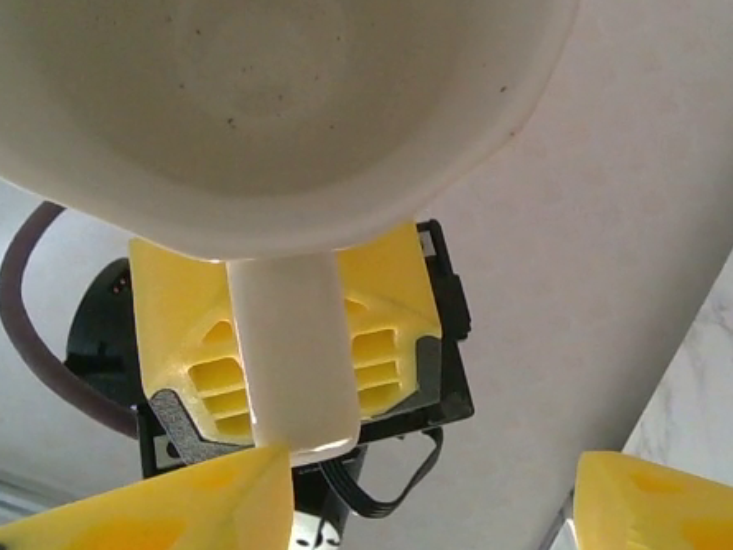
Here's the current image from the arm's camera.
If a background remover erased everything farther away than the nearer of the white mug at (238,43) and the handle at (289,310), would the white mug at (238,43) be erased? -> Yes.
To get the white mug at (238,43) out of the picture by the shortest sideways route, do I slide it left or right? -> Left.
